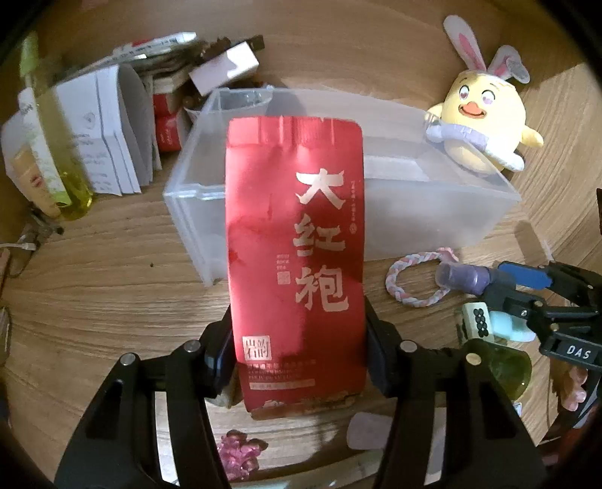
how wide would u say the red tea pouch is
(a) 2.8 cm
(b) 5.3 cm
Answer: b
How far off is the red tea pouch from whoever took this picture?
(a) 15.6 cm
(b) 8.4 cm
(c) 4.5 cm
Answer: b
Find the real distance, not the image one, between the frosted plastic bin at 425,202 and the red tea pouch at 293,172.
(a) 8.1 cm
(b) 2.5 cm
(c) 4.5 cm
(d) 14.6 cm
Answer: a
